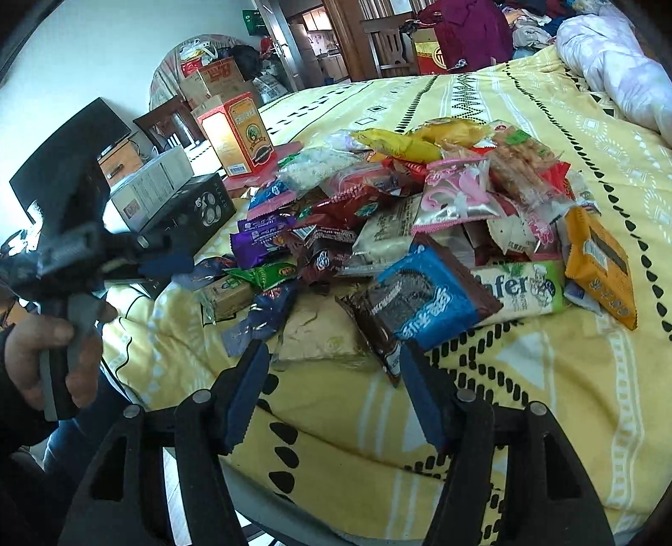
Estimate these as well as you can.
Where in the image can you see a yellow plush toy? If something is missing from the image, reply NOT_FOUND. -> NOT_FOUND
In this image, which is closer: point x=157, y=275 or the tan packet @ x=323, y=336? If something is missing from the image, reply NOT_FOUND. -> The tan packet @ x=323, y=336.
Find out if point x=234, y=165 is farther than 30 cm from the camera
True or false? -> True.
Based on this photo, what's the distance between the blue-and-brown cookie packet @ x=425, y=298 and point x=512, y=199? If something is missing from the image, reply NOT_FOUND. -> 13.4 cm.
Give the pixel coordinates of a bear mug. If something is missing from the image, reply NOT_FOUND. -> NOT_FOUND
